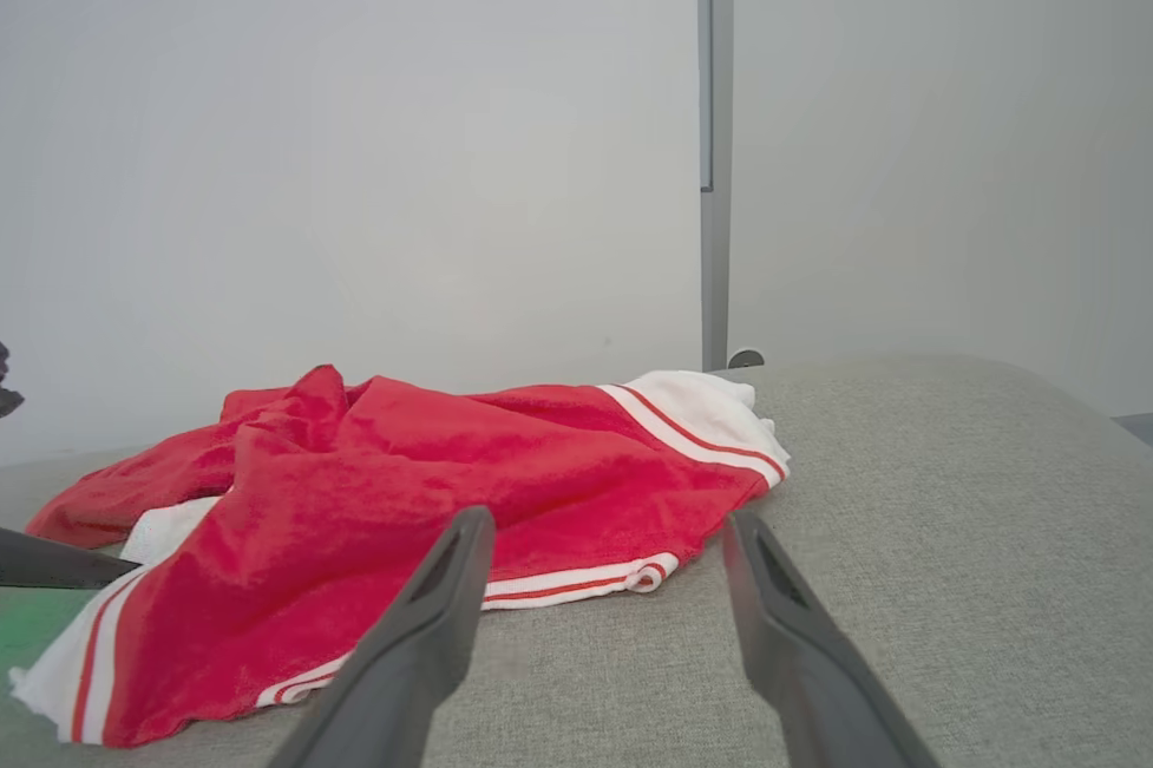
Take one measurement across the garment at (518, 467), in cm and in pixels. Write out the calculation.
Actual size ≈ 33.9 cm
Edge pixels: (91, 600), (753, 395)
Size in the image = √((753 - 91)² + (600 - 395)²) = 693 px
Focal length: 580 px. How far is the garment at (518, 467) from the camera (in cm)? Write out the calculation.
Distance from the camera = focal length · actual size / size in the image = 580 · 33.9 / 693 = 28.4 cm
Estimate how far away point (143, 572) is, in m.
0.248
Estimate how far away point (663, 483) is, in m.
0.299
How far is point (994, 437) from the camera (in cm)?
35.0
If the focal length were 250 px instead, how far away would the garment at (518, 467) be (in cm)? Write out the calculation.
Distance from the camera = focal length · actual size / size in the image = 250 · 33.9 / 693 = 12.2 cm
